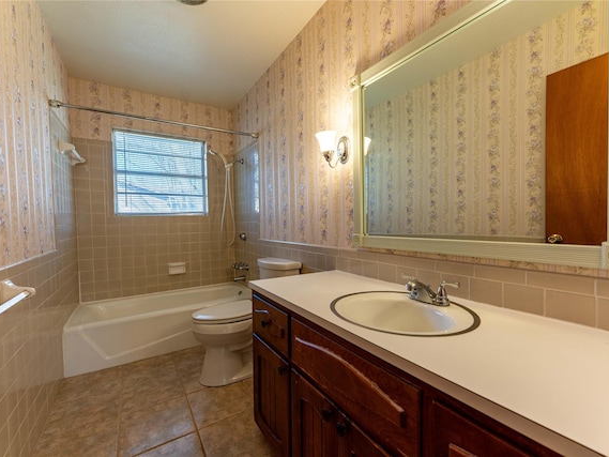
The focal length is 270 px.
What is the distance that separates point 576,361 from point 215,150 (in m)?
3.31

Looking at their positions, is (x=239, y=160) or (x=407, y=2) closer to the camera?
(x=407, y=2)

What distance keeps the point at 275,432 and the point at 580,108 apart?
1601 mm

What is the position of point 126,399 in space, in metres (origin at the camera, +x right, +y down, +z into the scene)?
(-1.14, 1.10, 1.72)

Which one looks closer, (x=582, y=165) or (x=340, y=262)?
(x=582, y=165)

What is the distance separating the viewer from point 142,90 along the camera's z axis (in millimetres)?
2731

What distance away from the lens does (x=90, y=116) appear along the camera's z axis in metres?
2.59

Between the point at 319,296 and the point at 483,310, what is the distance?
570mm

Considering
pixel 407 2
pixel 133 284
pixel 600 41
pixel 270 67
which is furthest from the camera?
pixel 133 284

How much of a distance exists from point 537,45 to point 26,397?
99.2 inches

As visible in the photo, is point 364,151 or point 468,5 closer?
point 468,5

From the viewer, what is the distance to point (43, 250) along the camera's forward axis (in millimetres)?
1561

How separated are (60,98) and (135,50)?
2.37 ft

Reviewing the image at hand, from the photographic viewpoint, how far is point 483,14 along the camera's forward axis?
959 mm

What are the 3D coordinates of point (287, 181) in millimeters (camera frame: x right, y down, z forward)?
(-138, -374, 2142)

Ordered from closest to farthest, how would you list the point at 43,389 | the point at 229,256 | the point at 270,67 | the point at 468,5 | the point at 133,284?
the point at 468,5, the point at 43,389, the point at 270,67, the point at 133,284, the point at 229,256

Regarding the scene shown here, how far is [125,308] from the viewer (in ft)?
8.62

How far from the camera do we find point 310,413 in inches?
37.5

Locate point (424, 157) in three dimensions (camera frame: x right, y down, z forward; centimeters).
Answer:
(53, -32, 121)

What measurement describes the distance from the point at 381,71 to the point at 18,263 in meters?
1.88

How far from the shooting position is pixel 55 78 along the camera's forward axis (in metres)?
2.00

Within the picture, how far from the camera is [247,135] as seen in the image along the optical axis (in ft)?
8.66

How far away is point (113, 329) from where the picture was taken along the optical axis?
6.96 ft
